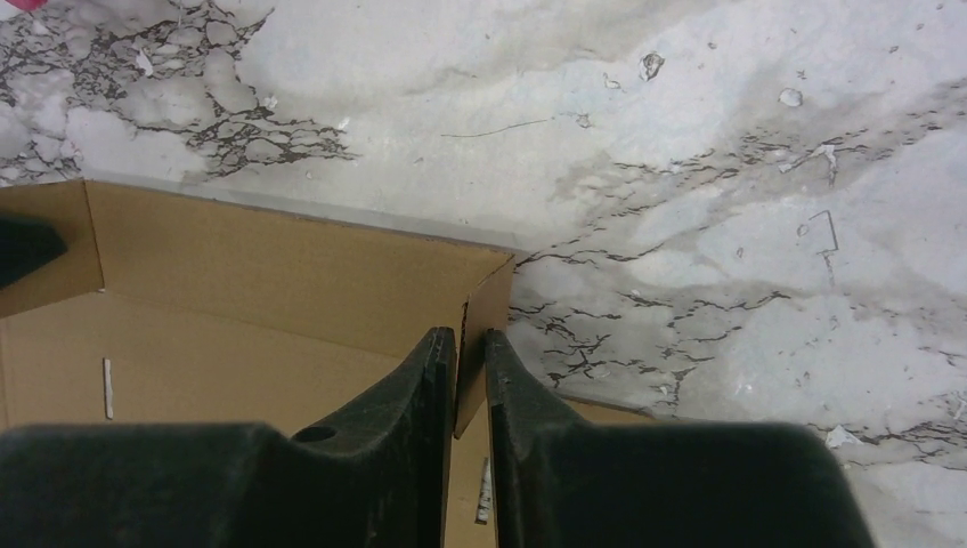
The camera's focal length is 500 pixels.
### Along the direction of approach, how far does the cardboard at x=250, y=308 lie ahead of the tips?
About 0.032 m along the axis.

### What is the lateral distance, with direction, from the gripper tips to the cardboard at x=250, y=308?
That's 0.087 m left.

